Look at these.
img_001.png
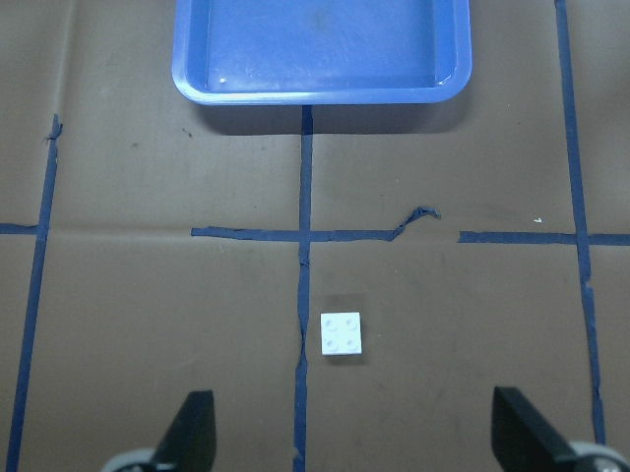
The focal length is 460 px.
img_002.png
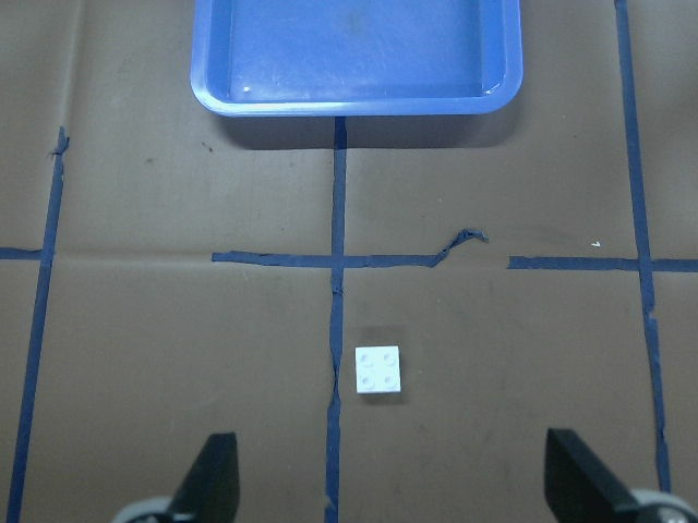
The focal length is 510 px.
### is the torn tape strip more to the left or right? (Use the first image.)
left

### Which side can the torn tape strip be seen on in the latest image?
left

